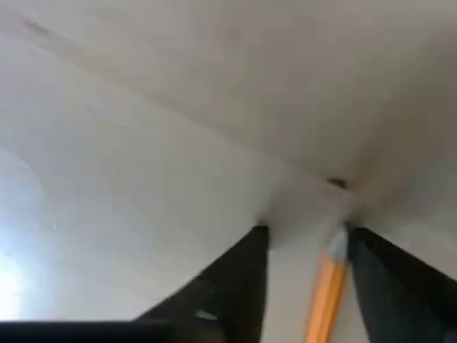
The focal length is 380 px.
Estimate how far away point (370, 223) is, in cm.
10.5
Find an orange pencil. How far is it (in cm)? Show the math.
Position in the image: (322, 319)
Edge pixels: (311, 303), (340, 310)
Size in the image = √((340 − 311)² + (310 − 303)²) = 30 px
True size ≈ 1.0 cm
Depth = focal length × true size ÷ size in the image = 380 × 1.0 ÷ 30 = 12.7 cm
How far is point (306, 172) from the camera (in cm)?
9.5
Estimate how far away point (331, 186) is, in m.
0.098
